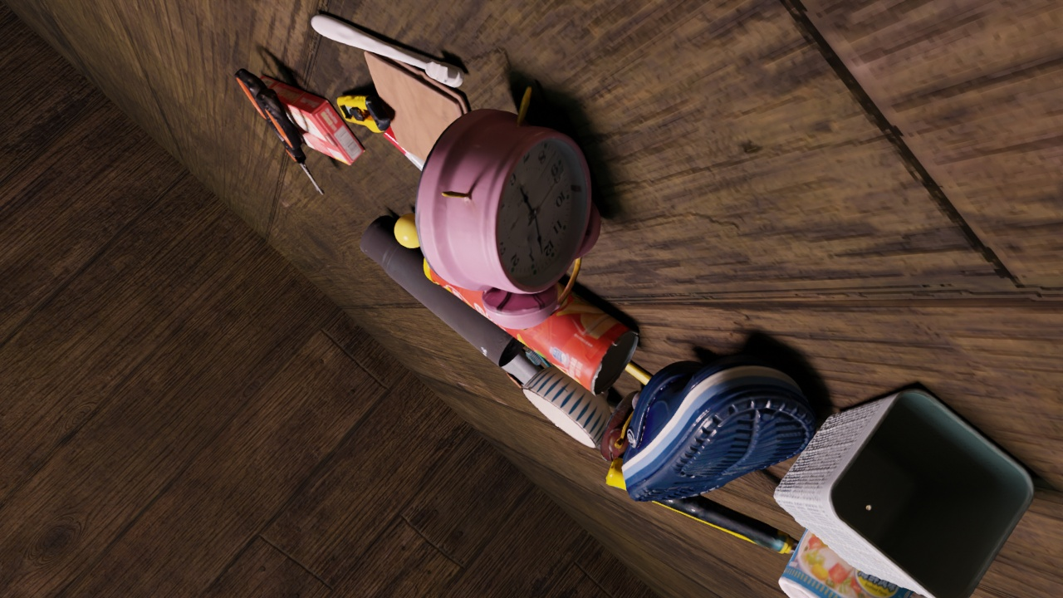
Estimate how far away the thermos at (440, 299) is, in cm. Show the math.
Edges: (368, 225), (505, 365)
True span across the view ≈ 24.8 cm
Span in the image = √((505 - 368)² + (365 - 225)²) = 196 px
Focal length ≈ 760 px
Distance = focal length × true span / span in the image = 760 × 24.8 / 196 = 96.2 cm
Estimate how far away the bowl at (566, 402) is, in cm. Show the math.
Edges: (523, 384), (603, 432)
True span across the view ≈ 11.6 cm
Span in the image = √((603 - 523)² + (432 - 384)²) = 93 px
Distance = focal length × true span / span in the image = 760 × 11.6 / 93 = 94.8 cm
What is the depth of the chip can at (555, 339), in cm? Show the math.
Edges: (427, 269), (608, 389)
True span across the view ≈ 20.8 cm
Span in the image = √((608 - 427)² + (389 - 269)²) = 217 px
Distance = focal length × true span / span in the image = 760 × 20.8 / 217 = 72.8 cm
